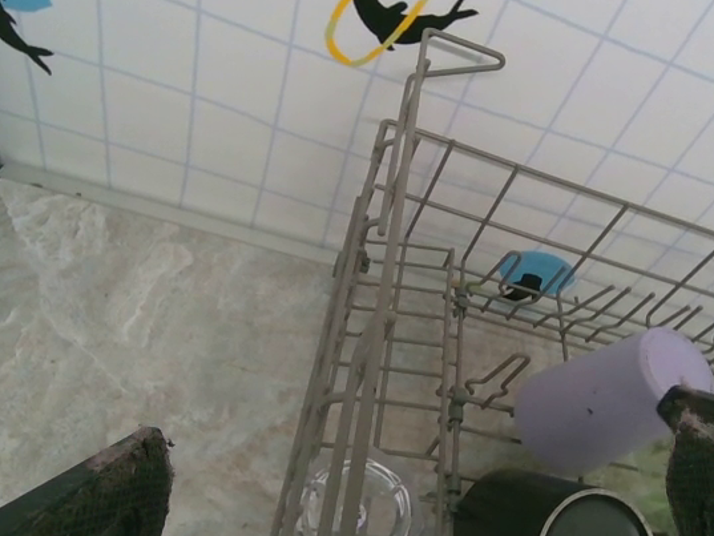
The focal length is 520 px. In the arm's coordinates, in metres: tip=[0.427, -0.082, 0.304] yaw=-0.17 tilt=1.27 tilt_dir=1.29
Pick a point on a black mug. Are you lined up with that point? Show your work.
Black mug: at (531, 531)
Going straight down, the gripper lands: below the picture
Gap right in the picture ≈ 0.123 m
Gap up in the picture ≈ 0.053 m
Picture right, in the arm's axes = (cos(yaw), sin(yaw)) = (cos(-0.17), sin(-0.17)) = (0.986, -0.169)
Picture up, in the arm's axes = (-sin(yaw), cos(yaw)) = (0.169, 0.986)
Move = gap right × picture right + gap up × picture up = 0.123 × (0.986, -0.169) + 0.053 × (0.169, 0.986) = (0.130, 0.031) m
Goal = tip + move = (0.427, -0.082) + (0.130, 0.031) = (0.557, -0.051) m
Length of the move = √(0.130² + 0.031²) = 0.134 m
Lined up (within 0.02 m)? 0.134 ≥ 0.02, so no
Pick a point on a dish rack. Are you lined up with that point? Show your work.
Dish rack: at (416, 373)
Going straight down, the gripper lands: below the picture
Gap right in the picture ≈ 0.095 m
Gap up in the picture ≈ 0.213 m
Picture right, in the arm's axes = (cos(yaw), sin(yaw)) = (cos(-0.17), sin(-0.17)) = (0.986, -0.169)
Picture up, in the arm's axes = (-sin(yaw), cos(yaw)) = (0.169, 0.986)
Move = gap right × picture right + gap up × picture up = 0.095 × (0.986, -0.169) + 0.213 × (0.169, 0.986) = (0.130, 0.194) m
Goal = tip + move = (0.427, -0.082) + (0.130, 0.194) = (0.557, 0.112) m
Length of the move = √(0.130² + 0.194²) = 0.234 m
Lined up (within 0.02 m)? 0.234 ≥ 0.02, so no
